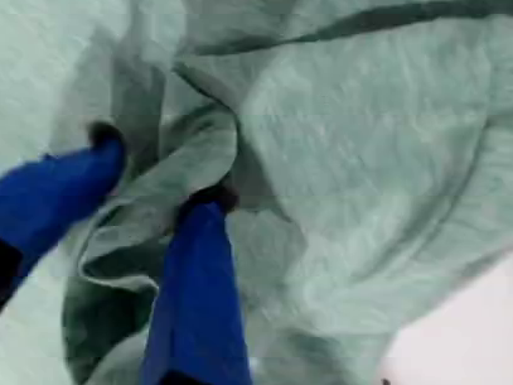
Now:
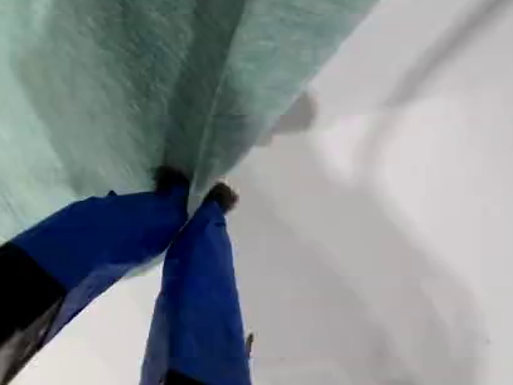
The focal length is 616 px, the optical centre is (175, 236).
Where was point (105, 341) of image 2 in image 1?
out of view
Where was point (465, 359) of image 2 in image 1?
out of view
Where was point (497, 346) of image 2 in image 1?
out of view
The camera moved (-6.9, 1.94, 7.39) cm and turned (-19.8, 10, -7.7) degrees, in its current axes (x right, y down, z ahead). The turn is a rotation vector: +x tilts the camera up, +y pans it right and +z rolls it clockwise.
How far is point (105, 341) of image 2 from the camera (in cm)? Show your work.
In image 1: out of view, so can't triangulate
Depth ~ 23.8 cm
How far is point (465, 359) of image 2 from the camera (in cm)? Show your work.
In image 1: out of view, so can't triangulate
Depth ~ 17.9 cm
